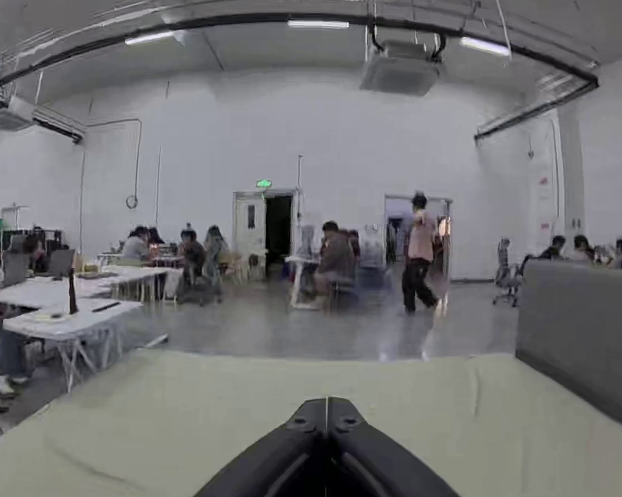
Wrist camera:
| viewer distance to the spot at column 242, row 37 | 18.9ft |
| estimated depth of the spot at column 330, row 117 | 23.3ft |
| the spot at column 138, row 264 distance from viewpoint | 14.7ft |
